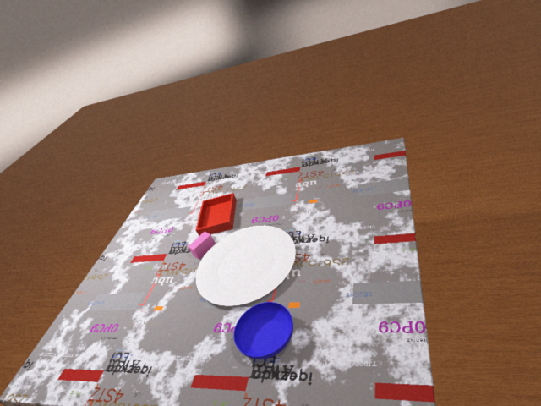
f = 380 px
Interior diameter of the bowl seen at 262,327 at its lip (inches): 4.8in
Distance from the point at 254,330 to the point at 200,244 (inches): 12.7in
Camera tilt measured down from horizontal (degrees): 35°
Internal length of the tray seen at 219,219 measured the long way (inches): 5.3in
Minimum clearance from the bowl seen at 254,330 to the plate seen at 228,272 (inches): 1.3in
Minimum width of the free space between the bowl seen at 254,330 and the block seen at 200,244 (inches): 11.2in
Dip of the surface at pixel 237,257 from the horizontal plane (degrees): 0°
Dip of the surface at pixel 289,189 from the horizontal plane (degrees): 0°
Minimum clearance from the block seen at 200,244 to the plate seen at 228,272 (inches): 0.5in
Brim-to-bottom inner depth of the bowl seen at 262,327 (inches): 1.2in
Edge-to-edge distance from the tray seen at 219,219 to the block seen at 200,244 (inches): 1.2in
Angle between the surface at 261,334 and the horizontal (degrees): 0°
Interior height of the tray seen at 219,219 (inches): 1.0in
